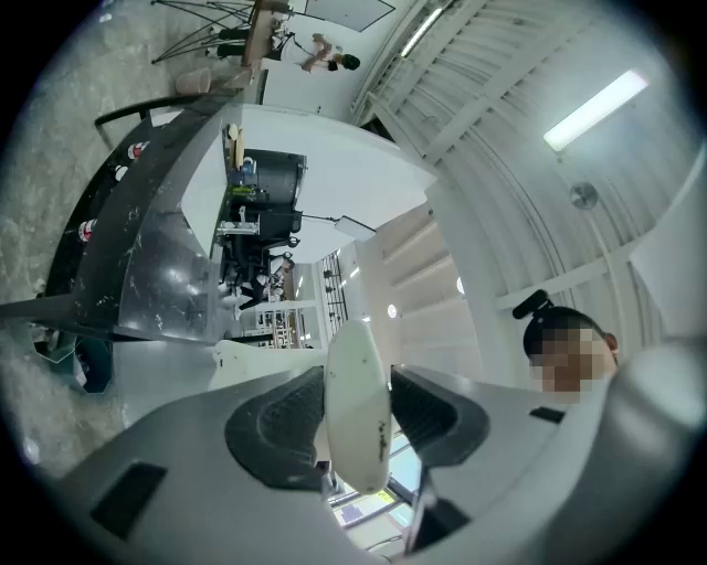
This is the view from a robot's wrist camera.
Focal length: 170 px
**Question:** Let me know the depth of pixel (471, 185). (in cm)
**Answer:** 144.9 cm, roughly.

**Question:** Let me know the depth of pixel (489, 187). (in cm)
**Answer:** 127.0 cm, roughly.

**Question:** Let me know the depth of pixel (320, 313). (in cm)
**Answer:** 632.3 cm, roughly.

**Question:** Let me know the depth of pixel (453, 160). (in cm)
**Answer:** 158.5 cm, roughly.

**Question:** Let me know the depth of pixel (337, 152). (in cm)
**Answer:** 118.9 cm, roughly.

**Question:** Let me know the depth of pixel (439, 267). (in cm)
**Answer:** 547.7 cm, roughly.

